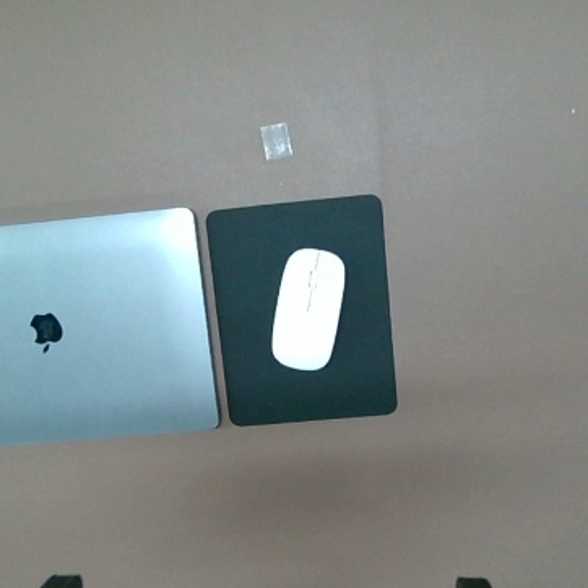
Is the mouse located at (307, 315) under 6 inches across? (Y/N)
Y
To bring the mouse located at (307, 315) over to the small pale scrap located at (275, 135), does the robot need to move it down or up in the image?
up
